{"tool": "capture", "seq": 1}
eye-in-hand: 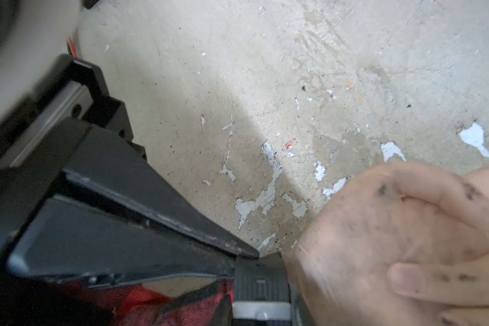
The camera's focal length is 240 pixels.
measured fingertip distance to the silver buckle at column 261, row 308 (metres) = 0.010
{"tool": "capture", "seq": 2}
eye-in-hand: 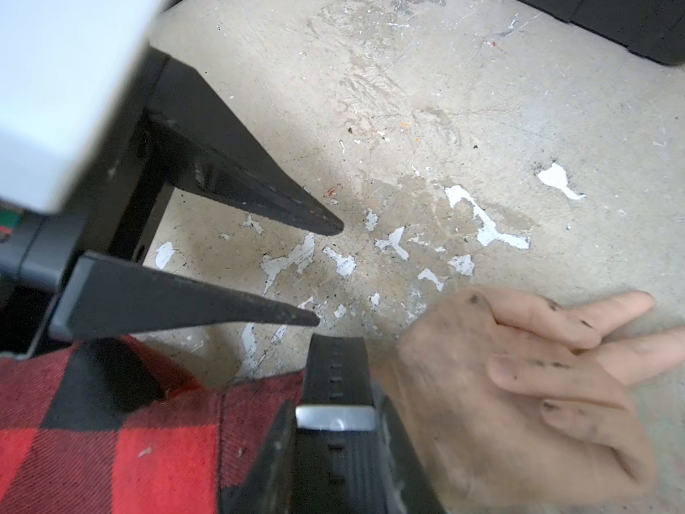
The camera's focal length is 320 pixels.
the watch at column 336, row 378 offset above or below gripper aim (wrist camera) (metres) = up: 0.005
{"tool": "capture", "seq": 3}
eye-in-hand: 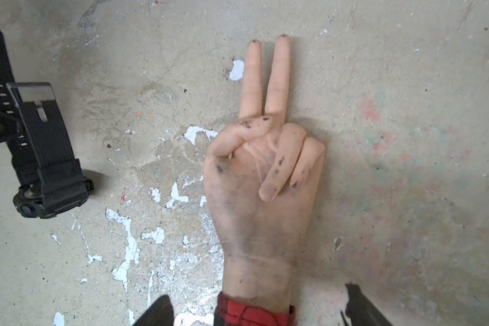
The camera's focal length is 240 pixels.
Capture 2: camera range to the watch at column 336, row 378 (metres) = 0.101
